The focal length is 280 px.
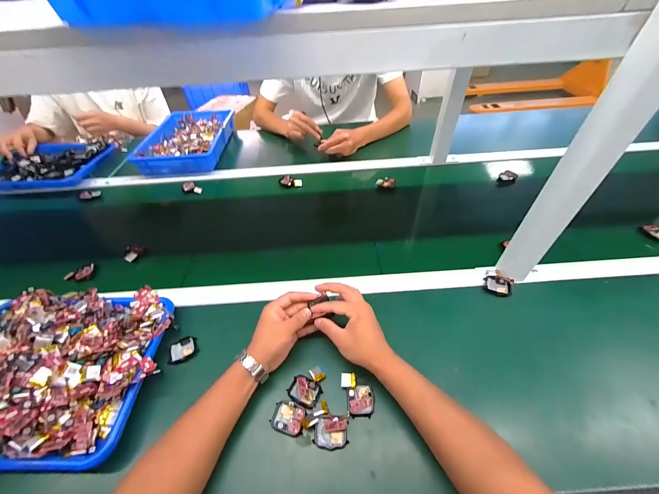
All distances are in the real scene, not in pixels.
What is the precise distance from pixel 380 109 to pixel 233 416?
1.211 meters

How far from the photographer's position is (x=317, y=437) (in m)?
0.377

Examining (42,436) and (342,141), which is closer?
(42,436)

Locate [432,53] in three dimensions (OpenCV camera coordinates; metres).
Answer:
(0.107, -0.202, 0.292)

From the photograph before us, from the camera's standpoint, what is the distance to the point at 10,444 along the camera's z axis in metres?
0.355

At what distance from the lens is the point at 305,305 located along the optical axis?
0.449 m

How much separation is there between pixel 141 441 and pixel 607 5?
75.2 cm

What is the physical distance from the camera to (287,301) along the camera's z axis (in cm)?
44.0

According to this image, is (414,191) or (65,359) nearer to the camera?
(65,359)

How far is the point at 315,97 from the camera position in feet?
3.382

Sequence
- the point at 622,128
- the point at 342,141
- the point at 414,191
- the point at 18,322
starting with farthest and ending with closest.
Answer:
1. the point at 414,191
2. the point at 342,141
3. the point at 18,322
4. the point at 622,128

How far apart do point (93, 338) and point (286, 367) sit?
29.2 centimetres

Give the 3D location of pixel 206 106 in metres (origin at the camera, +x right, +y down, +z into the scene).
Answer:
(-1.015, -1.165, 2.314)

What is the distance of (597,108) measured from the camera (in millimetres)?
333

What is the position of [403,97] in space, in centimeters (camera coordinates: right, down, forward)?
(24.3, -49.0, 91.7)

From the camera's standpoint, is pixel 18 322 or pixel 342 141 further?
pixel 342 141

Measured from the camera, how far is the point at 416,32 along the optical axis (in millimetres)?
277

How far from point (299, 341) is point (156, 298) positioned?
0.270 meters

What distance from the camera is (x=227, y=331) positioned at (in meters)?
0.477

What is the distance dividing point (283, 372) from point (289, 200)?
0.510 metres

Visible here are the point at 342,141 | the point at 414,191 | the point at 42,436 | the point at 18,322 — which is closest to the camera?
the point at 42,436

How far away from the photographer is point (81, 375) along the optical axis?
394 millimetres

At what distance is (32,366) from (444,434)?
0.554 meters
